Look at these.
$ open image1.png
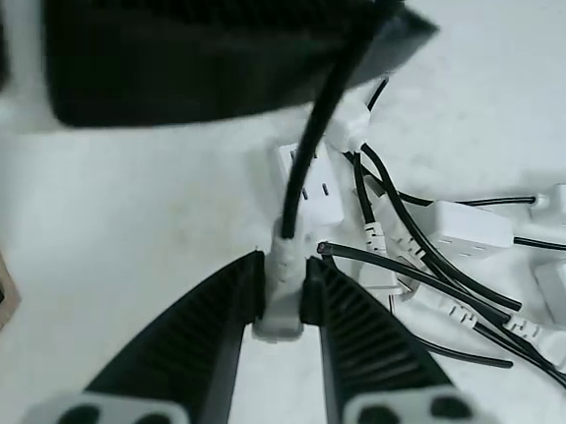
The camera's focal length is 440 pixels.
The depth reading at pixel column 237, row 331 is 11.0 centimeters.
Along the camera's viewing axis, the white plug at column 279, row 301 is 12.7 centimeters out.
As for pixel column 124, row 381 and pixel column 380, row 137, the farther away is pixel column 380, row 137.
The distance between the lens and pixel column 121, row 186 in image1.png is 23.6 centimeters.
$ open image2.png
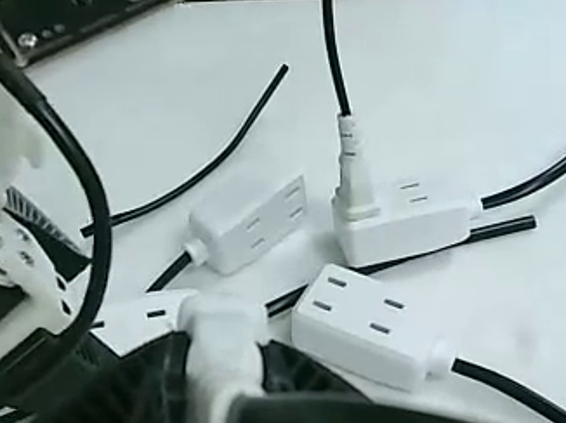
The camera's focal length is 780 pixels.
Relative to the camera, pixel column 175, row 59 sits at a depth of 41.7 centimeters.
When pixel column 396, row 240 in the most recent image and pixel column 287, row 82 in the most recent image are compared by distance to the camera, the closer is pixel column 396, row 240 in the most recent image.
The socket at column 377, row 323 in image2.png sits 26.0 centimeters from the camera.
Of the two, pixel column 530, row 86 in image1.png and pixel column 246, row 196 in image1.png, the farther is pixel column 530, row 86 in image1.png.
